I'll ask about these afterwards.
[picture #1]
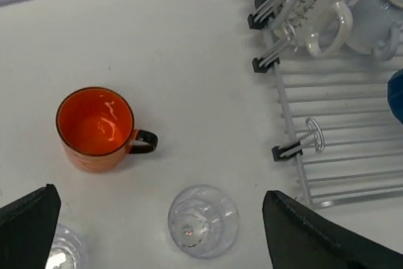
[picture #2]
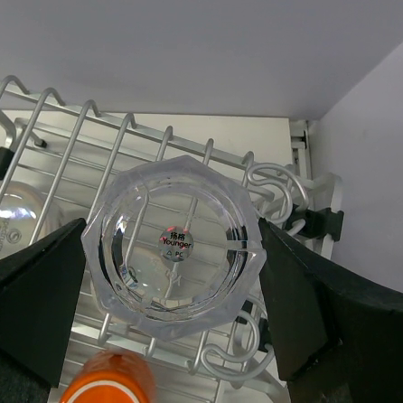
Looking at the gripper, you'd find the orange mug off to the left in this shot.
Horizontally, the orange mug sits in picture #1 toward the left.
